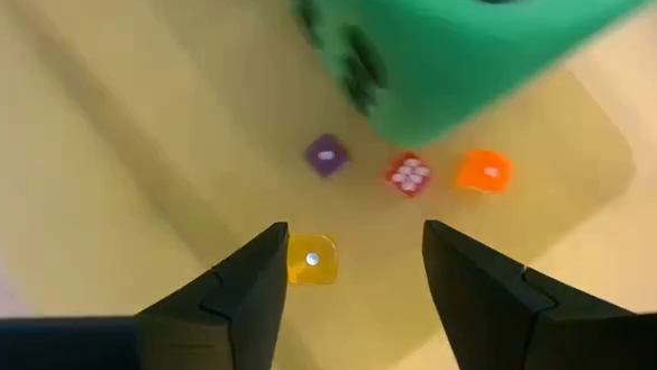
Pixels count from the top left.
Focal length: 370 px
* **estimated 3D distance, pixel 619,135 to pixel 645,220:** 4 cm
* **pixel 619,135 distance from viewpoint:** 15 cm
* **depth of pixel 276,350:** 15 cm
